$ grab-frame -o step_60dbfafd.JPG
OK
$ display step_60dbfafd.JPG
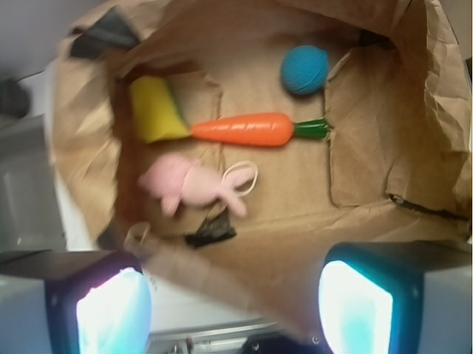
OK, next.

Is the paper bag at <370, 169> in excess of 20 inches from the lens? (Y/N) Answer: N
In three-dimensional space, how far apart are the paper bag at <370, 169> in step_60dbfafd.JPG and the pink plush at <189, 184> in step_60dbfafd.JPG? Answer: 6.7 inches
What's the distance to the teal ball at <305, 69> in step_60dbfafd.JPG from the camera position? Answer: 7.8 inches
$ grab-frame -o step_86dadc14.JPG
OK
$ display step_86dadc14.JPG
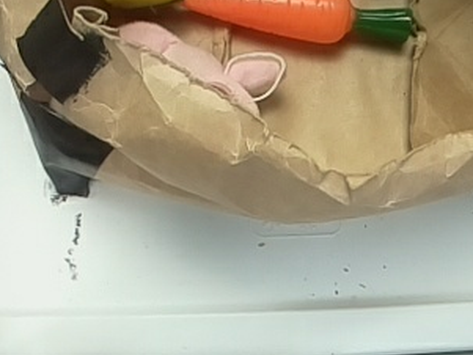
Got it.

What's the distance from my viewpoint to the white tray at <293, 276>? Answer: 10.6 inches
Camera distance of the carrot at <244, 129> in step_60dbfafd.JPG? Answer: 8.3 inches
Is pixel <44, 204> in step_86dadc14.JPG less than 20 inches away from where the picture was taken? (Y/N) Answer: Y
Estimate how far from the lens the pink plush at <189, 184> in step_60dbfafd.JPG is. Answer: 7.8 inches
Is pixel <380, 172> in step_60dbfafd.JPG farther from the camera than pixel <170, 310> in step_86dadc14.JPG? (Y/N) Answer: N
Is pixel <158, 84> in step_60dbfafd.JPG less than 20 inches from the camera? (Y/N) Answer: Y
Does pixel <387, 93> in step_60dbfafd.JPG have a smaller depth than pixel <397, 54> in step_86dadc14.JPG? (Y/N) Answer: Y
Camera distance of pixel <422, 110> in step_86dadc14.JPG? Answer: 11.0 inches
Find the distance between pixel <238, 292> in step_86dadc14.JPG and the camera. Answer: 10.6 inches
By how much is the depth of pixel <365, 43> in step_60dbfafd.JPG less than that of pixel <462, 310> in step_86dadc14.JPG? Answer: 2.1 inches
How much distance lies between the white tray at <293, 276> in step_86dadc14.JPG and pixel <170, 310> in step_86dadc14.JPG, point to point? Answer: 2.6 inches
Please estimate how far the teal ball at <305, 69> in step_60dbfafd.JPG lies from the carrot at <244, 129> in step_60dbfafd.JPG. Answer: 2.8 inches
